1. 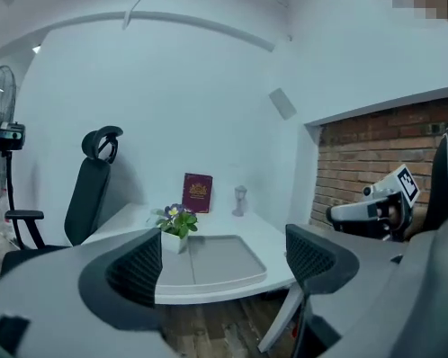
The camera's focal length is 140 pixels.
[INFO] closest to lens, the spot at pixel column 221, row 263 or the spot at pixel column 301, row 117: spot at pixel column 221, row 263
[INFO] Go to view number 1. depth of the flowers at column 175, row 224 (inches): 13.7
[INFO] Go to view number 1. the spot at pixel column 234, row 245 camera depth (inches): 18.4
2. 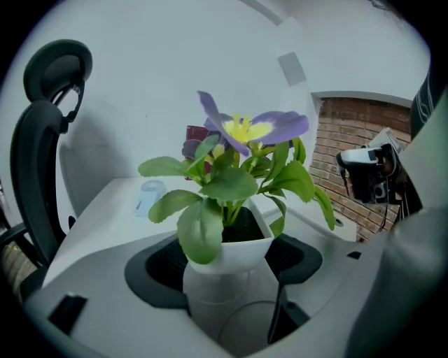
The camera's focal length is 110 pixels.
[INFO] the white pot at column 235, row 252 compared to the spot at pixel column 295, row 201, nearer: white pot at column 235, row 252
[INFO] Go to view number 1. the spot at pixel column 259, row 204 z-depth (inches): 36.9
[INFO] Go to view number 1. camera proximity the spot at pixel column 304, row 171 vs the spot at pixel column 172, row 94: spot at pixel column 172, row 94
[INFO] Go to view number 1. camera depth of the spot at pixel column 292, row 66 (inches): 30.7
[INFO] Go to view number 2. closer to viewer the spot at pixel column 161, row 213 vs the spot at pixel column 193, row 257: spot at pixel column 193, row 257
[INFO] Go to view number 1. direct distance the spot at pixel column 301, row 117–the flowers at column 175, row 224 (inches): 38.1
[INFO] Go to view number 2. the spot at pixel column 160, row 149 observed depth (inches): 15.1
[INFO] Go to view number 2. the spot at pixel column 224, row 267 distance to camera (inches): 3.2
